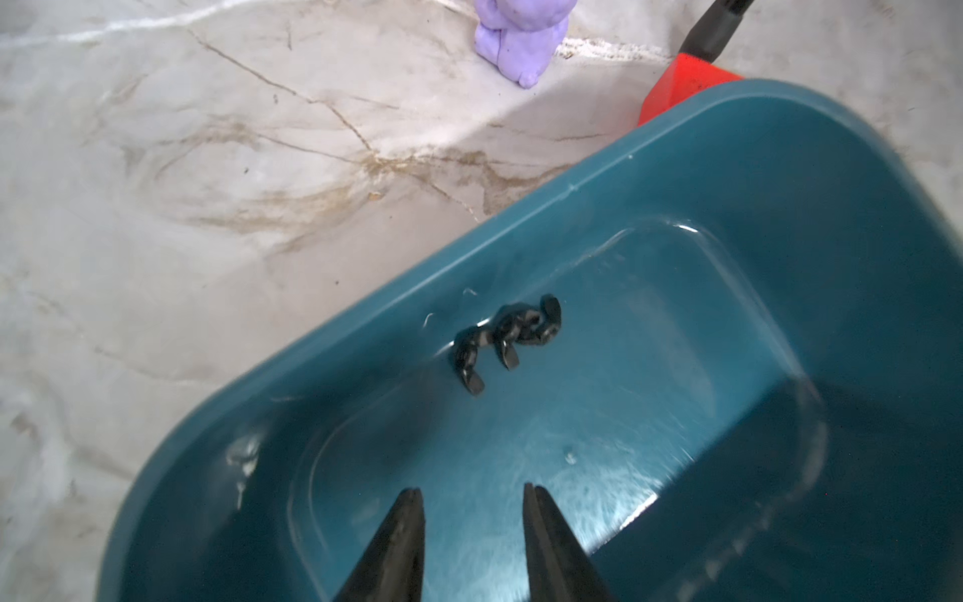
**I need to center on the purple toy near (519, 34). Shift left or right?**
Right

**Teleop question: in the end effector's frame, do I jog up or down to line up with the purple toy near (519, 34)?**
Up

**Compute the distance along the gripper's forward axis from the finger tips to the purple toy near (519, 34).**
115 mm

